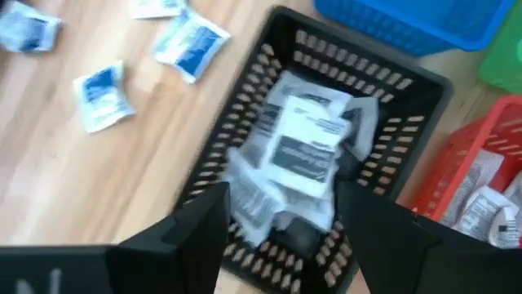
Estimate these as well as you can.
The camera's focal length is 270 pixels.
Are the gripper and the white packets at <306, 143> aligned to within 4 cm?
Yes.
Along the approach direction, how far is the white packets at <306, 143> past the fingertips? Measure in centimetres. Digits only.
6.3
